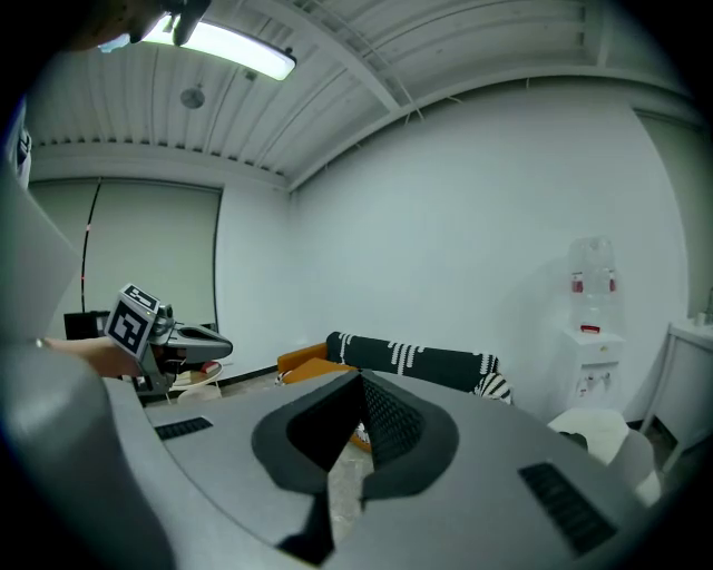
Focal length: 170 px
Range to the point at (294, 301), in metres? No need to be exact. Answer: 2.28 metres.
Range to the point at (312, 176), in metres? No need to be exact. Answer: 2.06 metres.
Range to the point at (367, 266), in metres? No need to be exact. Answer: 1.50 metres.
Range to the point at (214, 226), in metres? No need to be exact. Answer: 1.65 metres.
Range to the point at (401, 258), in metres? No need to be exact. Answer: 1.28 metres.
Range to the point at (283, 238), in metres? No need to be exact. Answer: 2.21 metres.
